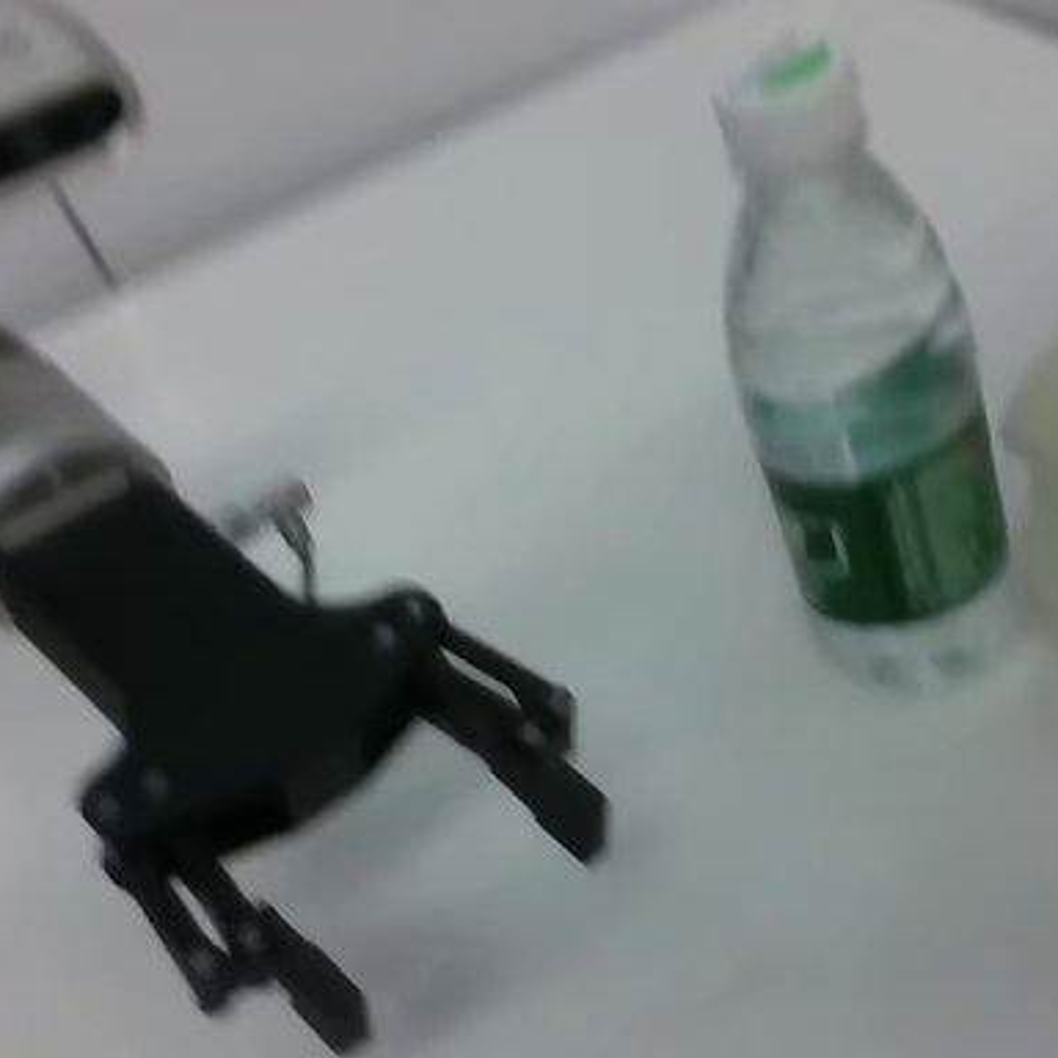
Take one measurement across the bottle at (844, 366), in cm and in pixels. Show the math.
True size ~ 5.9 cm
Opposite edges: (737, 393), (975, 334)
Apparent size = sqrt((975 - 737)**2 + (393 - 334)**2) = 245 px
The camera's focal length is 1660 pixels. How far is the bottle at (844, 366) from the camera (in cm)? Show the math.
Depth = focal length * true size / apparent size = 1660 * 5.9 / 245 = 40.0 cm
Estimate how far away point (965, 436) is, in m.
0.413
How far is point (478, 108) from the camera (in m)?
0.850
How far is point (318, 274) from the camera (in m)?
0.761
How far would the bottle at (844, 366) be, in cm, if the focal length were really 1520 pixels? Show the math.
Depth = focal length * true size / apparent size = 1520 * 5.9 / 245 = 36.6 cm
